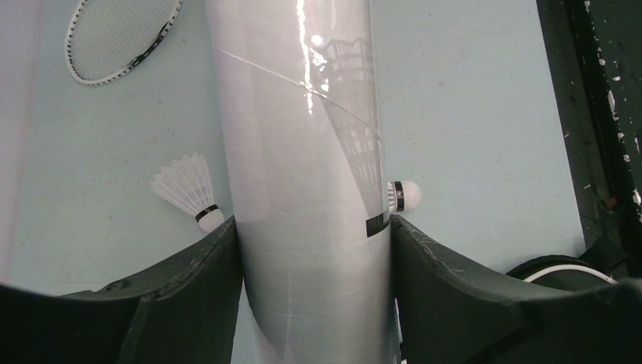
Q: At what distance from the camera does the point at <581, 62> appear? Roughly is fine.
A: 27 cm from the camera.
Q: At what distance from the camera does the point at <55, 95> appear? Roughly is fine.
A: 50 cm from the camera.
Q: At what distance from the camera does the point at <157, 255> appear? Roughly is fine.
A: 38 cm from the camera.
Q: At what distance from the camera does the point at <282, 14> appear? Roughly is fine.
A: 10 cm from the camera.
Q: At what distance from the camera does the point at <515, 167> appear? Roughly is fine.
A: 27 cm from the camera.
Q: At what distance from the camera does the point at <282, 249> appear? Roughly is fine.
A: 11 cm from the camera.
